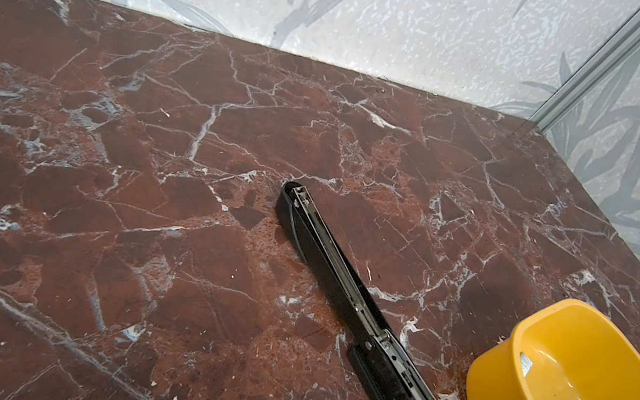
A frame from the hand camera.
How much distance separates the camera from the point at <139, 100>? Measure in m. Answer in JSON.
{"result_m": 0.335}
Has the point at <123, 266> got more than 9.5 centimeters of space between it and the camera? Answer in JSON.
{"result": true}
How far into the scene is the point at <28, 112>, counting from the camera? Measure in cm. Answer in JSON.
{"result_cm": 27.4}
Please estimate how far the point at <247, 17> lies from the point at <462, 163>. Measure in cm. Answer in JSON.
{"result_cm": 35.4}
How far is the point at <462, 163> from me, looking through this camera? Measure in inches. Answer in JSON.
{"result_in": 21.1}
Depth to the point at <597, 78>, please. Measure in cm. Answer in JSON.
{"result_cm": 74.6}
